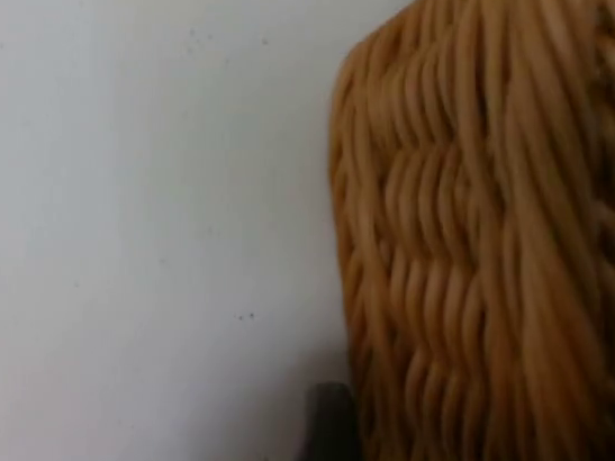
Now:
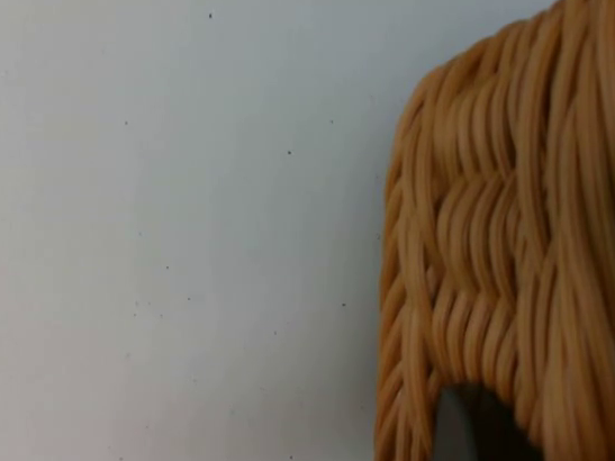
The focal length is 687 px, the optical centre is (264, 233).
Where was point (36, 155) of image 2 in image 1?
out of view
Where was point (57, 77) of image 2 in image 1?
out of view
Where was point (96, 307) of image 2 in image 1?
[136, 27]
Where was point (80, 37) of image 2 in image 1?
out of view
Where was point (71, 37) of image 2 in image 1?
out of view
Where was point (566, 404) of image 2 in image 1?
on the gripper
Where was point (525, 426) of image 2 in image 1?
on the gripper
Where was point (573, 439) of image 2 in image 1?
on the gripper
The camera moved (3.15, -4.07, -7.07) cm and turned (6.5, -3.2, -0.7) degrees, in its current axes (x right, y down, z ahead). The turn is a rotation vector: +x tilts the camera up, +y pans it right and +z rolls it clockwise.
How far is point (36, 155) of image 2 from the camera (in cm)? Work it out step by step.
In image 1: out of view, so can't triangulate
Depth by eye ≈ 17.7 cm
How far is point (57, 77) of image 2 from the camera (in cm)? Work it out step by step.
In image 1: out of view, so can't triangulate
Depth by eye ≈ 18.1 cm
